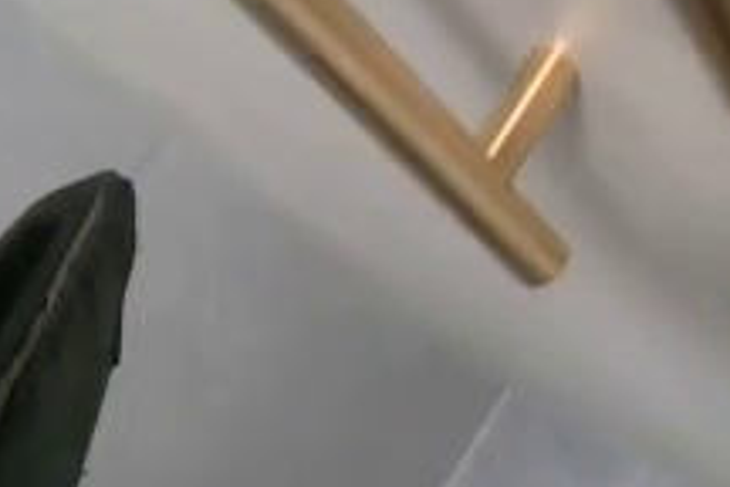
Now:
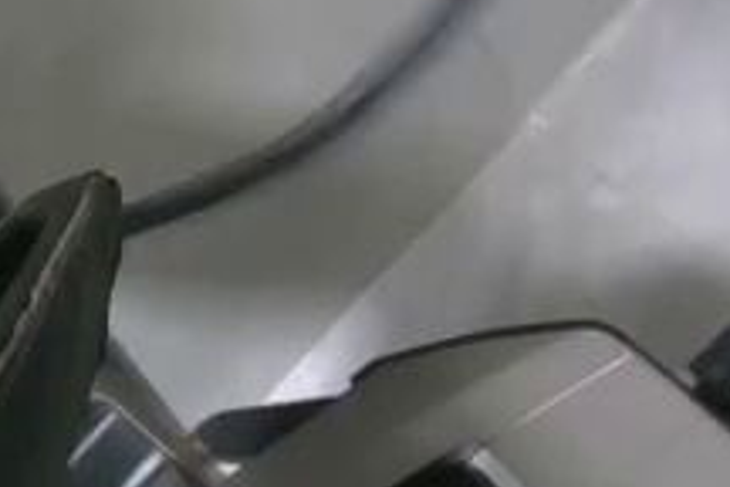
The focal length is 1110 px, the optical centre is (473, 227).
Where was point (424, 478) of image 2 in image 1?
out of view
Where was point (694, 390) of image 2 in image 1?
out of view
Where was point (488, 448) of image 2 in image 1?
out of view
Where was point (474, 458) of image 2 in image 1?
out of view
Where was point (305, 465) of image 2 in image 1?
out of view
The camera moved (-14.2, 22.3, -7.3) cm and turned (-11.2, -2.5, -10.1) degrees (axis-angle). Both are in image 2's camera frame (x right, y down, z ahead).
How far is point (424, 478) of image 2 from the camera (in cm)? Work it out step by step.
Same point in image 1: out of view, so can't triangulate
Depth ≈ 75.5 cm
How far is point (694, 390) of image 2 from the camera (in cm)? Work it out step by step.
Same point in image 1: out of view, so can't triangulate
Depth ≈ 79.2 cm
